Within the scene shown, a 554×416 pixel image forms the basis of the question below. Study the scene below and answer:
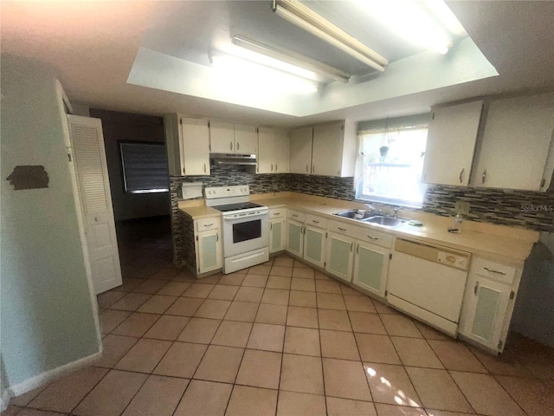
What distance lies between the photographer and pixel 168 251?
3.78 metres

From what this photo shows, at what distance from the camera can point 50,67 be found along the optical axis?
4.44 feet

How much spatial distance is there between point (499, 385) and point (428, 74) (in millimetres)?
2298

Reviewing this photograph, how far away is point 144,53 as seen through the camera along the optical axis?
5.66ft

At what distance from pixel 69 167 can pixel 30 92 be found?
46 cm

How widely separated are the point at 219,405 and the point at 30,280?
1.46 meters

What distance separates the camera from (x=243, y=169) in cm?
365

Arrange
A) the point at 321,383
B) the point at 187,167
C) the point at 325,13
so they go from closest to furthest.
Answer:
1. the point at 325,13
2. the point at 321,383
3. the point at 187,167

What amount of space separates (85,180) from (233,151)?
5.68 feet

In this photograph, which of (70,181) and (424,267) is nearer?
(70,181)

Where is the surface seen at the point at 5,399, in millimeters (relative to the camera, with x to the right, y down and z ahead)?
(-1707, 1206, 1400)

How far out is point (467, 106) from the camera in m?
1.96

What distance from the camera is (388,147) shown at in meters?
2.86

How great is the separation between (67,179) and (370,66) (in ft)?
7.75

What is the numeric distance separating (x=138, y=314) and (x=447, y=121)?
3539 mm

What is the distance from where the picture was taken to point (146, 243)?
4129mm

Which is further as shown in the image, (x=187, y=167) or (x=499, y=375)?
(x=187, y=167)

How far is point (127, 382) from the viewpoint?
1562mm

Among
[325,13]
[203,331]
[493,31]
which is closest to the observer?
[493,31]

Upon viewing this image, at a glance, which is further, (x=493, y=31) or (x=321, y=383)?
(x=321, y=383)

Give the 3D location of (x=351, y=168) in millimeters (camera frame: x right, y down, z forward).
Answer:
(1077, -566, 3201)

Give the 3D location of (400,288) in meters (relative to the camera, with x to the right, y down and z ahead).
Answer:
(1.26, 0.82, 2.27)

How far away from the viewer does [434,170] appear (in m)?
2.22
